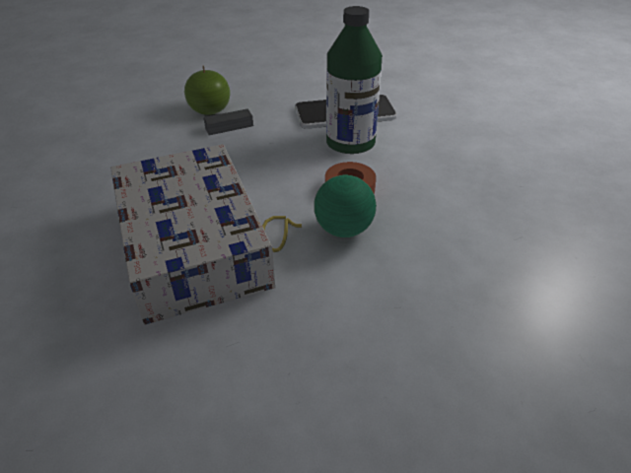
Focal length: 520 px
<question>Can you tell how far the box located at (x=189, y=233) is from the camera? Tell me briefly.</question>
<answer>Close to 0.494 meters.</answer>
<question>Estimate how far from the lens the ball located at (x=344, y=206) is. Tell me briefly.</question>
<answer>About 0.528 meters.</answer>
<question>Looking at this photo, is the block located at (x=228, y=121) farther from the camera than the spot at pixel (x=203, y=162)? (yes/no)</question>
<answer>Yes.</answer>
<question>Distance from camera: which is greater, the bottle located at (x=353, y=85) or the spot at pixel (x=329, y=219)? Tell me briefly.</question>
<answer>My answer is the bottle located at (x=353, y=85).</answer>
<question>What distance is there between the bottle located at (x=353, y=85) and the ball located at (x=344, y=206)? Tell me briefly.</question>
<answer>Around 0.185 meters, point to point.</answer>
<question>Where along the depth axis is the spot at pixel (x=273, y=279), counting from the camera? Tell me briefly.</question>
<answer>It's 0.509 meters away.</answer>
